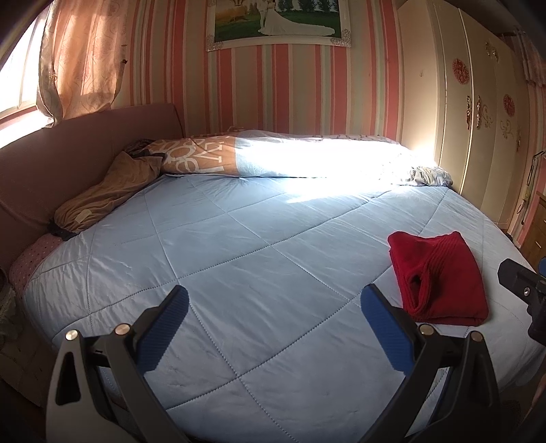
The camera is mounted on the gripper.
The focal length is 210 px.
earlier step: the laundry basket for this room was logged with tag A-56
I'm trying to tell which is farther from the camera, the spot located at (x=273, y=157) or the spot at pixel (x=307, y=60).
The spot at pixel (x=307, y=60), I'd say.
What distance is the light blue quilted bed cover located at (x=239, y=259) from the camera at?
Around 481 mm.
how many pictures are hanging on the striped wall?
just one
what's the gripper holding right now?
nothing, it looks empty
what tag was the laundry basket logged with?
the laundry basket was logged with tag A-56.
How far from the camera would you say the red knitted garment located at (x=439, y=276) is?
Depth: 308 mm.
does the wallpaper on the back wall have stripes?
yes, it does
